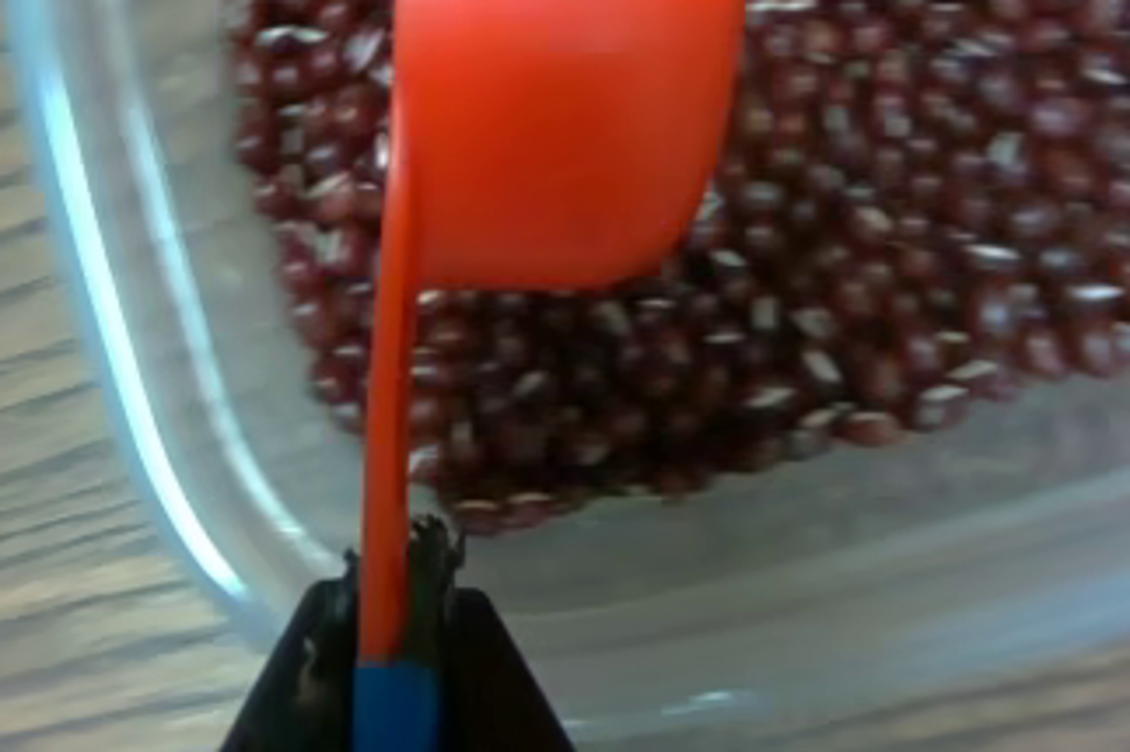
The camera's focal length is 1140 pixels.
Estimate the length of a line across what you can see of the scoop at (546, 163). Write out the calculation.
Actual size ≈ 2.8 cm
Opposite edges: (394, 153), (708, 174)
Size in pixels = √((708 − 394)² + (174 − 153)²) = 315 px
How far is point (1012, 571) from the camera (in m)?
0.17
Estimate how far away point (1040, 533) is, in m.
0.17
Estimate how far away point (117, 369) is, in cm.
18.0
